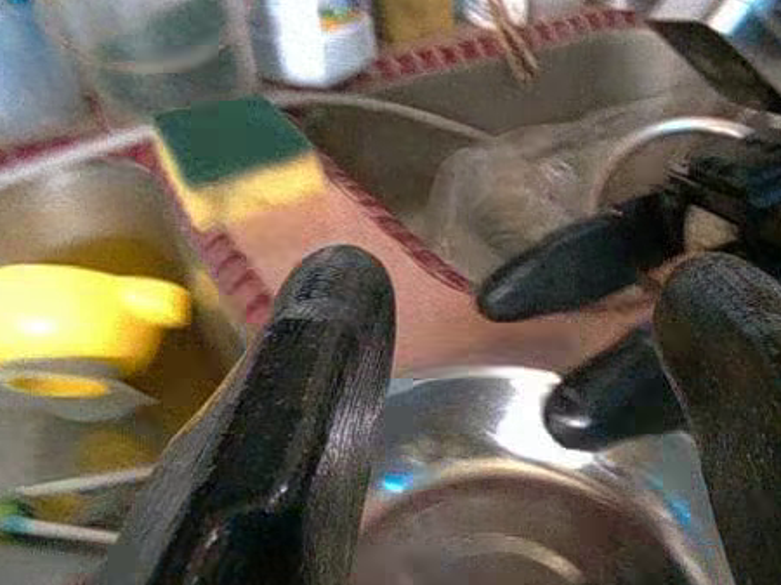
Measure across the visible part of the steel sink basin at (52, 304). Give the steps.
True span: about 17.9 cm
Opposite edges: (27, 182), (87, 472)
Apparent span = sqrt((87 - 27)^2 + (472 - 182)^2) = 296 px
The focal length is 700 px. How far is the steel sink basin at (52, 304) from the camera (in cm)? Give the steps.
Distance = focal length * true span / apparent span = 700 * 17.9 / 296 = 42.3 cm
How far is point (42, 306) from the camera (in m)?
0.395
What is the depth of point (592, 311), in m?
0.271
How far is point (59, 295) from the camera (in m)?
0.396
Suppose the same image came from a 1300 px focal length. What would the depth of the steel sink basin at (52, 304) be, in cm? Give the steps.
Distance = focal length * true span / apparent span = 1300 * 17.9 / 296 = 78.6 cm
